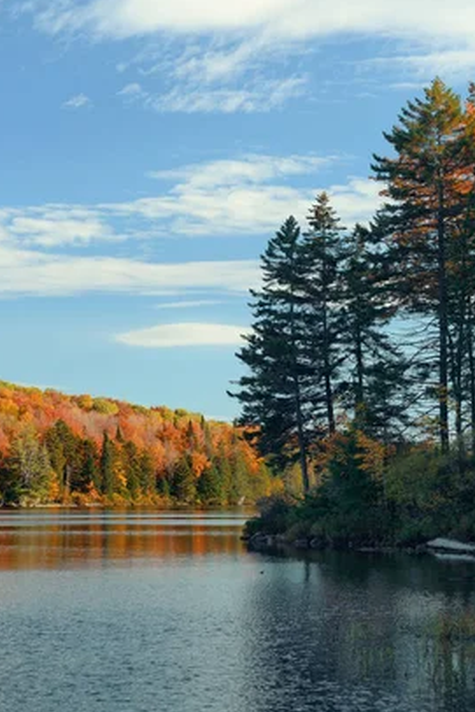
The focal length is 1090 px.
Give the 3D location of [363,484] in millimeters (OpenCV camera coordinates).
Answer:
(7137, 7269, 62286)

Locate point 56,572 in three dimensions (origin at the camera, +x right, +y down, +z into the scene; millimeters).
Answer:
(-8690, 10397, 52848)

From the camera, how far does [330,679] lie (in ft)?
82.3

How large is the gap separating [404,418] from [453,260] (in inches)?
372

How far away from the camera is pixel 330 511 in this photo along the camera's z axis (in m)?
65.2

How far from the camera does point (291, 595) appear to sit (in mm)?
41450

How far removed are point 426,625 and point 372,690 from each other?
835cm

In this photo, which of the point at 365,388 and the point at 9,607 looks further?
the point at 365,388

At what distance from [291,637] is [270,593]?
11.0 metres

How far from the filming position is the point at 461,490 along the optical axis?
55.4 m

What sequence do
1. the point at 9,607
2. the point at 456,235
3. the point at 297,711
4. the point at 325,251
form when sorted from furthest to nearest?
the point at 325,251 → the point at 456,235 → the point at 9,607 → the point at 297,711

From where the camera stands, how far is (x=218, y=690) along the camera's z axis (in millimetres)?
24086

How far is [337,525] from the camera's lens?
63739mm

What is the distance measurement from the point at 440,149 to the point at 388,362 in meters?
13.8

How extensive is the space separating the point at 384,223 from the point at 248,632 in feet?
117

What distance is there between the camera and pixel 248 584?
46112 millimetres

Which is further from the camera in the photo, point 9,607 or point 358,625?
point 9,607

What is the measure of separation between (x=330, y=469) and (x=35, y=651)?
35960mm

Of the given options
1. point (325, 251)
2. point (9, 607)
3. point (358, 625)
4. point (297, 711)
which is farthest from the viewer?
point (325, 251)

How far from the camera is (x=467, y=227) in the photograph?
6161cm

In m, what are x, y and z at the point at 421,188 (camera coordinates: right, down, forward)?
(10.73, -9.76, 63.28)

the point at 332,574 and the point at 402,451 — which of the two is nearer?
the point at 332,574

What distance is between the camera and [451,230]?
6282 cm
